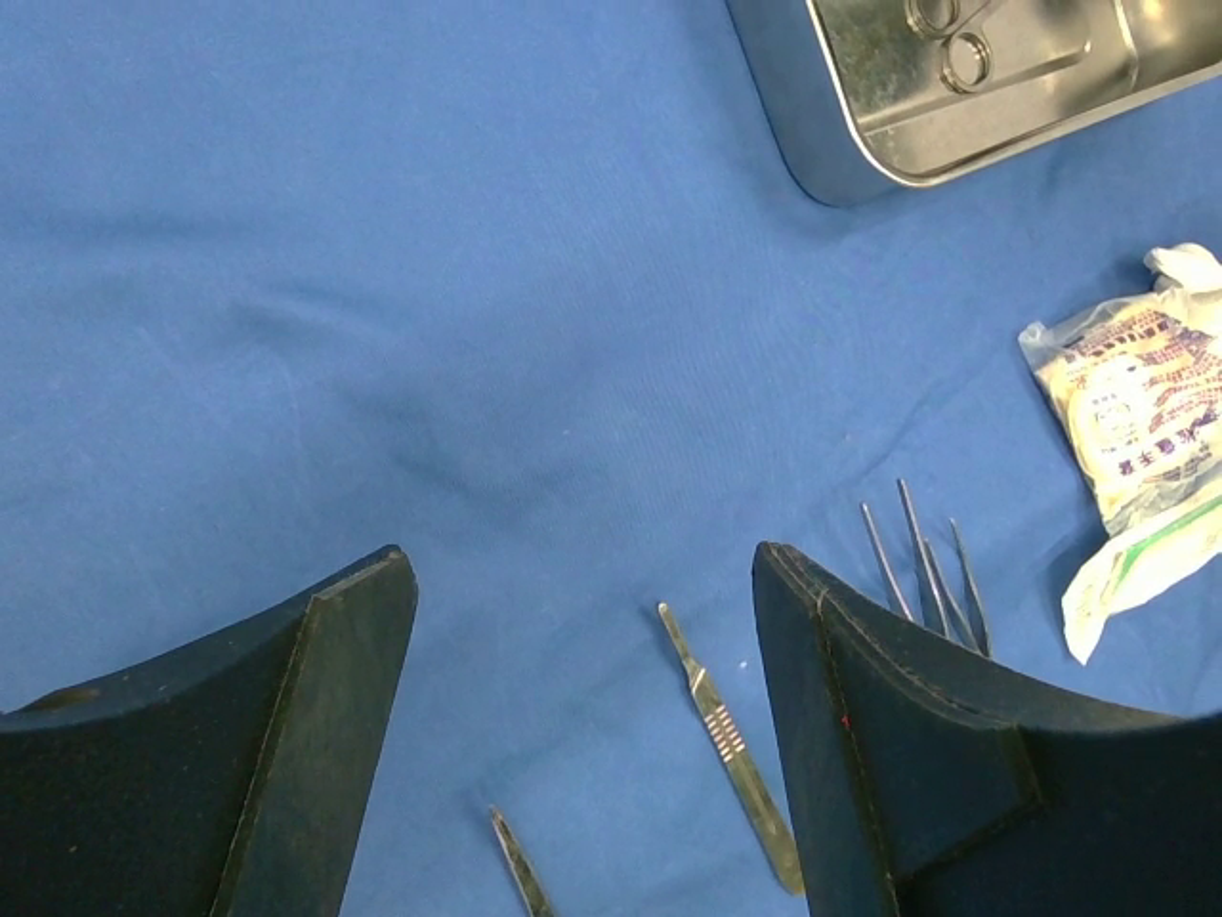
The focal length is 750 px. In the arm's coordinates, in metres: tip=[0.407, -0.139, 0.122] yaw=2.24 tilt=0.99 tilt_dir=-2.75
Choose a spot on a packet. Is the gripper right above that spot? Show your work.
Packet: at (1127, 371)
Where the gripper would land: (478, 544)
Error right in the image ≈ 0.272 m
Error up in the image ≈ 0.068 m
Image right, in the arm's axes = (cos(yaw), sin(yaw)) = (cos(2.24), sin(2.24)) = (-0.620, 0.784)
Image up, in the arm's axes = (-sin(yaw), cos(yaw)) = (-0.784, -0.620)
Move = error right * image right + error up * image up = 0.272 * (-0.620, 0.784) + 0.068 * (-0.784, -0.620) = (-0.222, 0.171) m
New position = tip + move = (0.407, -0.139) + (-0.222, 0.171) = (0.185, 0.032) m
Distance to move = sqrt((-0.222)^2 + 0.171^2) = 0.280 m
Lined up (within 0.02 m)? 0.280 >= 0.02, so no
